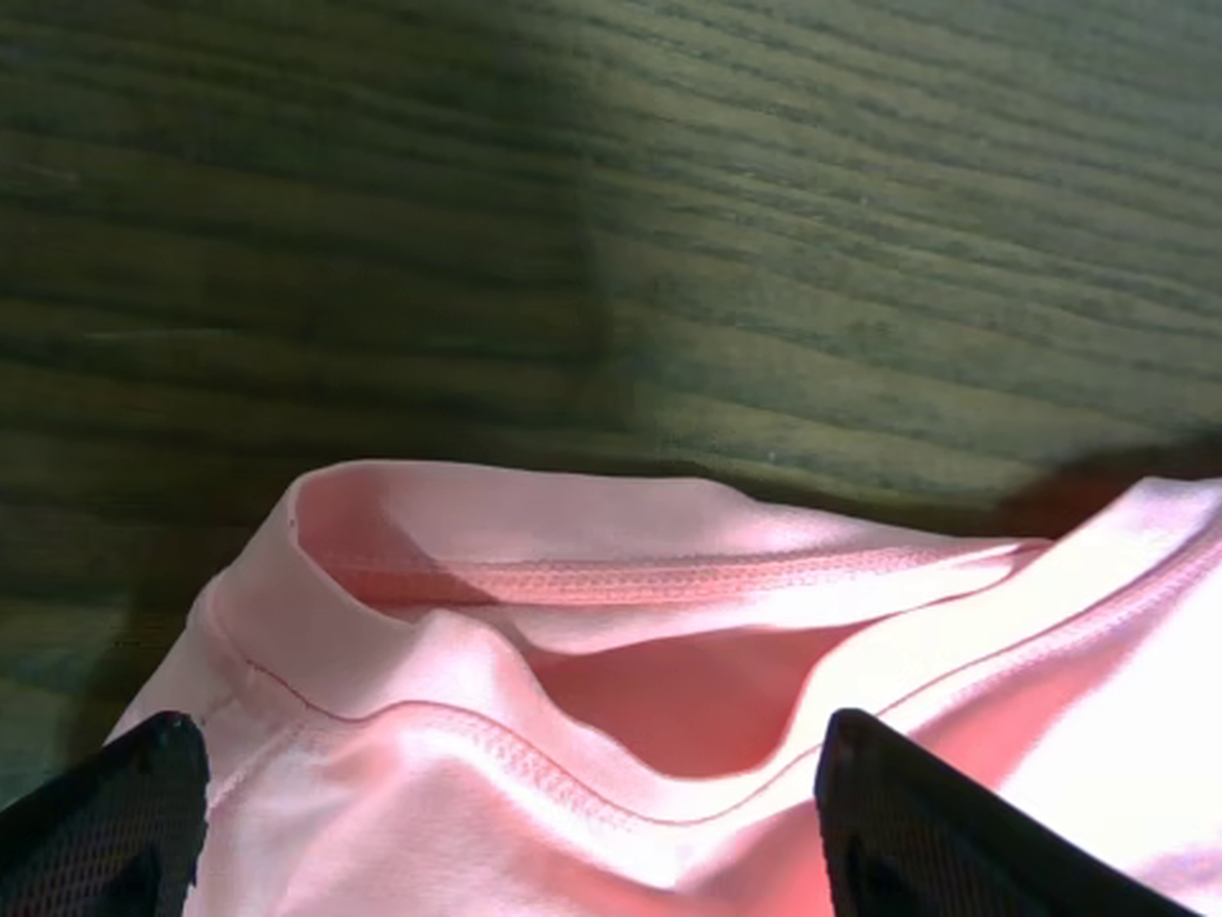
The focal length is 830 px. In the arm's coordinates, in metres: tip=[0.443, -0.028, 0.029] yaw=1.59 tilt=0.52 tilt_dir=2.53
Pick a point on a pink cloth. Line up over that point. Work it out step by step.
Pink cloth: pixel (510, 671)
Spot straight below the gripper: (435, 686)
Gap right in the picture ≈ 0.012 m
Gap up in the picture ≈ 0.002 m
Picture right, in the arm's axes = (cos(yaw), sin(yaw)) = (cos(1.59), sin(1.59)) = (-0.019, 1.000)
Picture up, in the arm's axes = (-sin(yaw), cos(yaw)) = (-1.000, -0.019)
Move = gap right · picture right + gap up · picture up = 0.012 · (-0.019, 1.000) + 0.002 · (-1.000, -0.019) = (-0.002, 0.012) m
Target = tip + move = (0.443, -0.028) + (-0.002, 0.012) = (0.441, -0.016) m
Distance to move = √((-0.002)² + 0.012²) = 0.012 m
Lined up before the move (within 0.02 m)? 0.012 < 0.02, so yes
